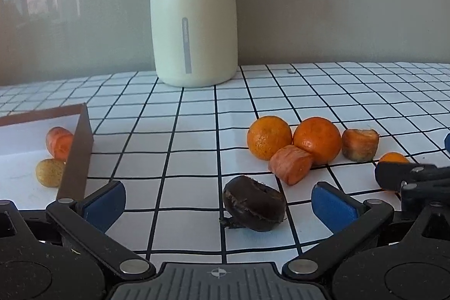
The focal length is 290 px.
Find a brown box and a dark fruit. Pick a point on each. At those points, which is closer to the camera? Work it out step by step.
Brown box: pixel (81, 153), depth: about 23.1 cm
Dark fruit: pixel (253, 208), depth: about 16.4 cm
Depths: 16.4 < 23.1
Closer: dark fruit
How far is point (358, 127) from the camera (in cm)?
29.8
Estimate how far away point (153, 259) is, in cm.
16.1
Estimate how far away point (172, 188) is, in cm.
22.4
